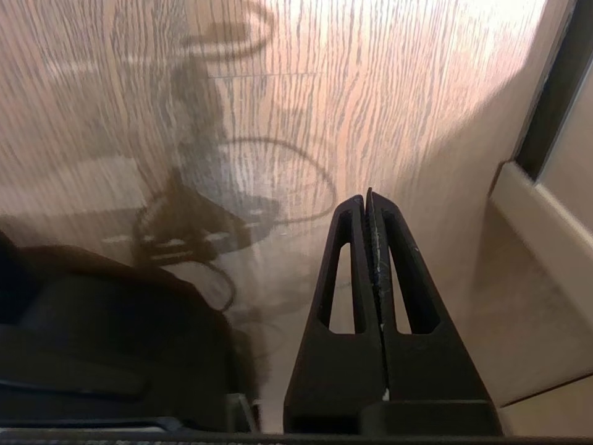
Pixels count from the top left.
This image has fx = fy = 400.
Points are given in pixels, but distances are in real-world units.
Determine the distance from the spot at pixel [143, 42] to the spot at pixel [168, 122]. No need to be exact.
3in
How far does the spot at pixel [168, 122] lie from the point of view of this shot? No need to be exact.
16in
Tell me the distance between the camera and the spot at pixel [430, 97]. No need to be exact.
17in
